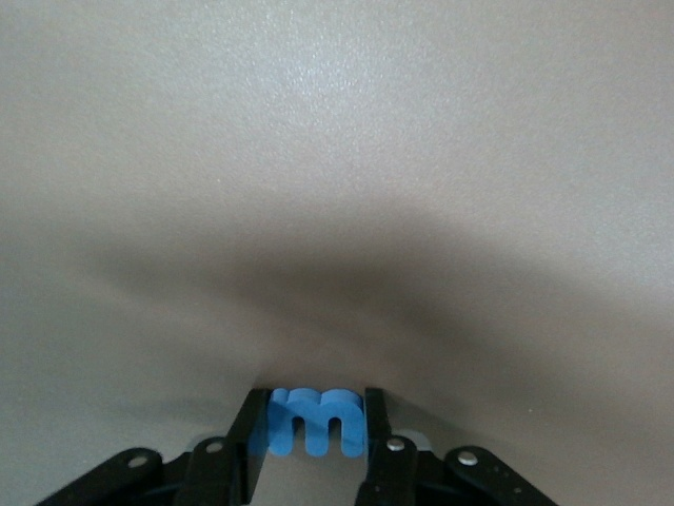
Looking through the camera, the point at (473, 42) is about 0.129 metres away.
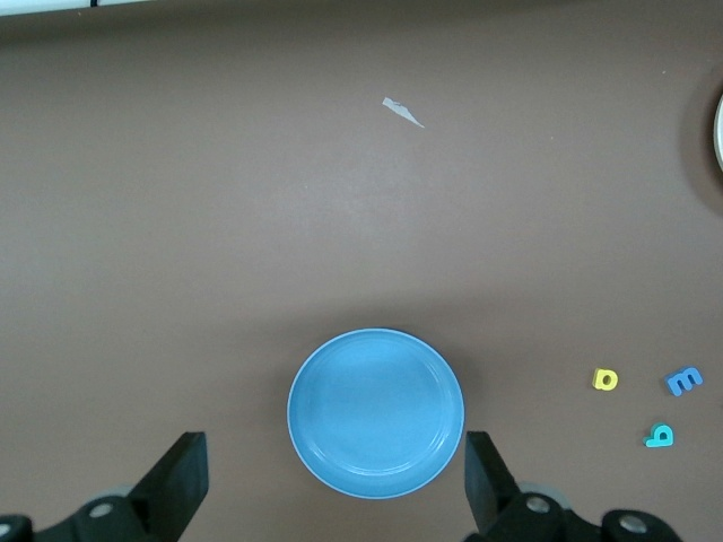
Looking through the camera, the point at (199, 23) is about 0.477 metres away.
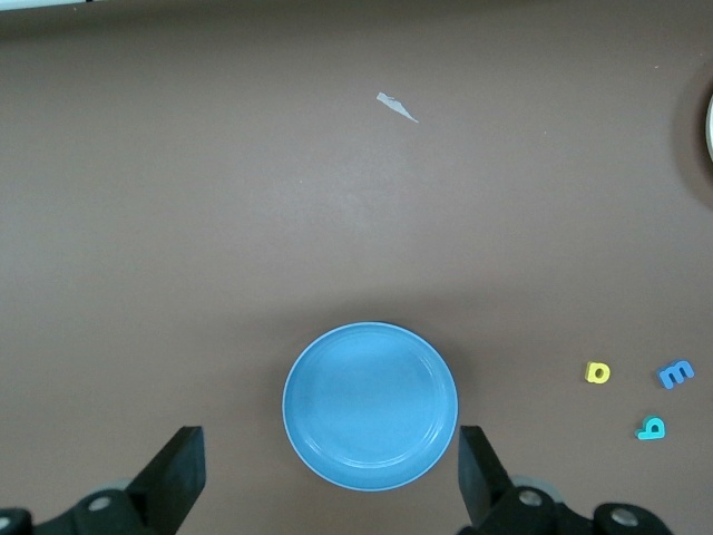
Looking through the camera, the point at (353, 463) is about 0.506 metres away.
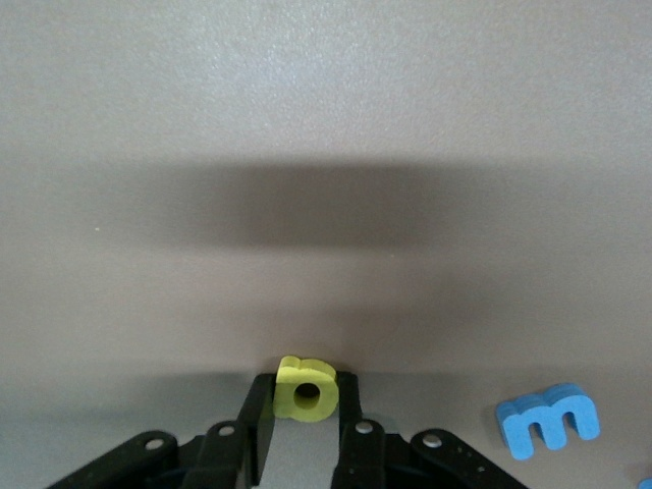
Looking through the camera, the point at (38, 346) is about 0.149 metres away.
